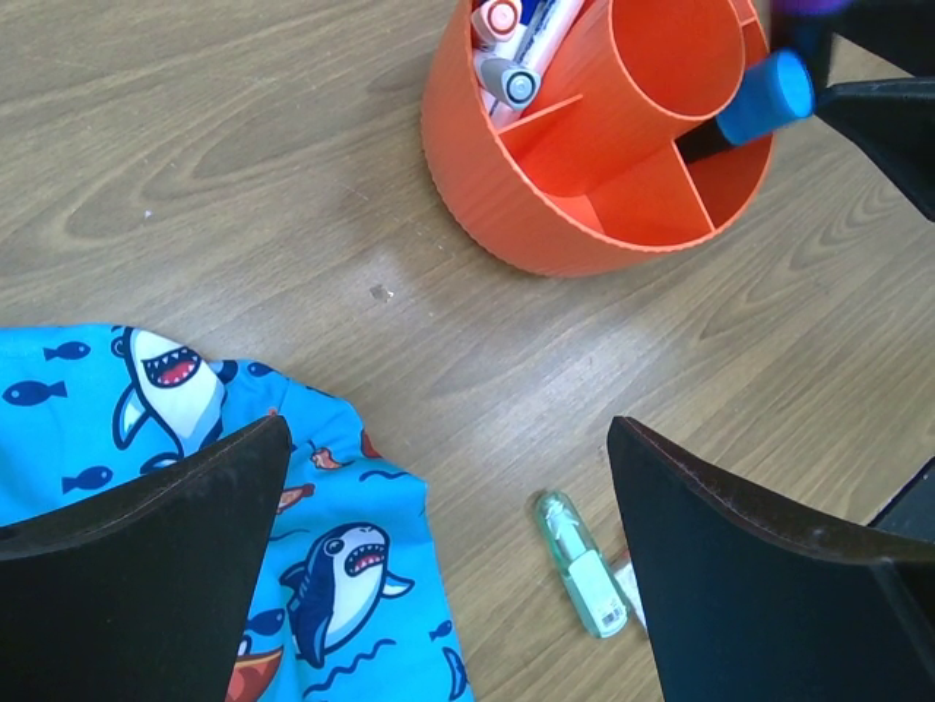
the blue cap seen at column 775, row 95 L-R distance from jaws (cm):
right by 12.1
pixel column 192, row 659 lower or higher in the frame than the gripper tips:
lower
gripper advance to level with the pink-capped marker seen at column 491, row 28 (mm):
106
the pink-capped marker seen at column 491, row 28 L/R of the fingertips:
right
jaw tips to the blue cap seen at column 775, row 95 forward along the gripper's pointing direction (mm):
132
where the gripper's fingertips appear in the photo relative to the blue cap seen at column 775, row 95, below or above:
below
